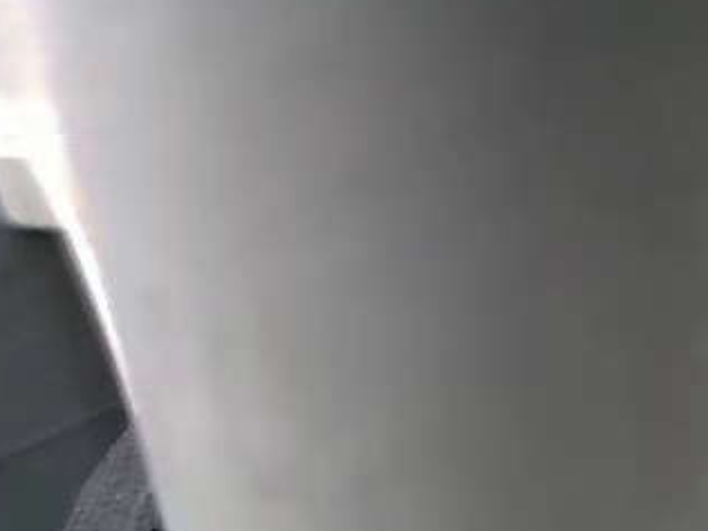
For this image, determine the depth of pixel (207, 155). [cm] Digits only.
4.6

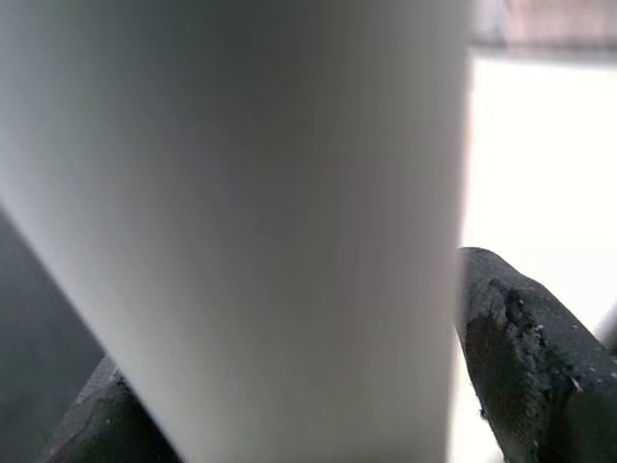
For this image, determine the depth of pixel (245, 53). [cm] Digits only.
3.6

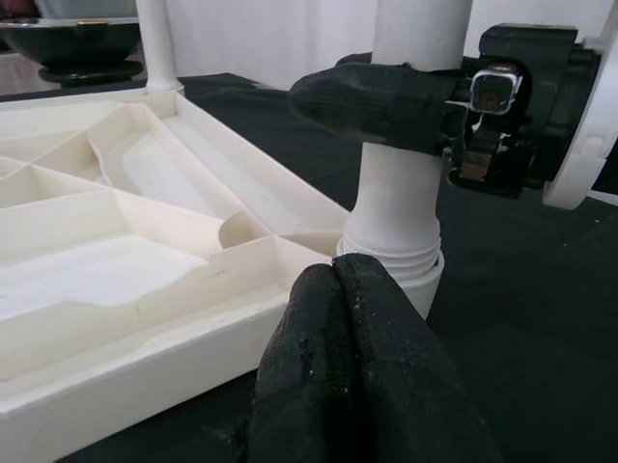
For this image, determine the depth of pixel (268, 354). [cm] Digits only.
6.8

